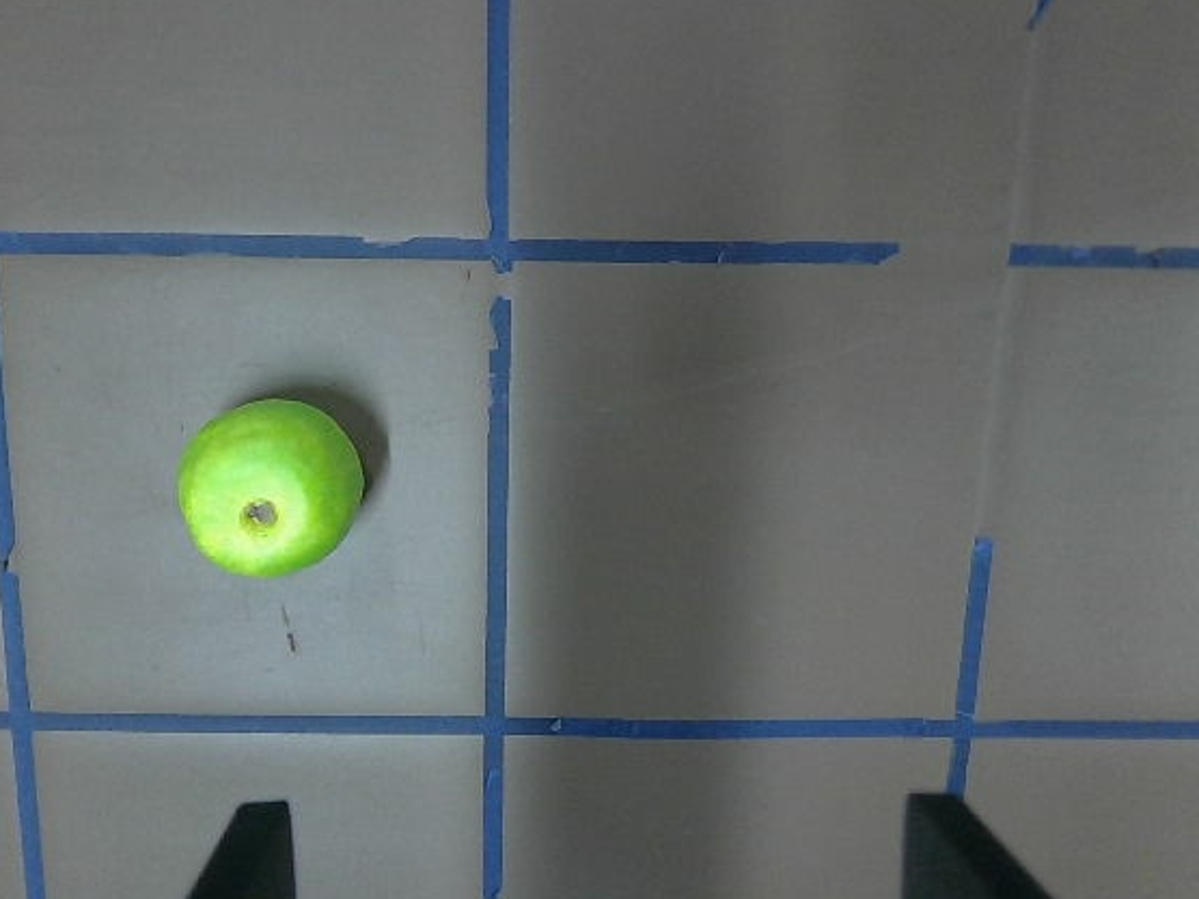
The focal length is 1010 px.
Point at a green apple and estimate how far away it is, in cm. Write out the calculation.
Location: (272, 481)
Edge pixels: (185, 521), (357, 452)
Size in pixels = √((357 - 185)² + (521 - 452)²) = 185 px
Actual size ≈ 8.0 cm
Distance = focal length × actual size / size in pixels = 1010 × 8.0 / 185 = 43.7 cm
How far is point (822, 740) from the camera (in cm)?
51.7
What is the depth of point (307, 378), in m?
0.472
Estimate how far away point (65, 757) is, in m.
0.512
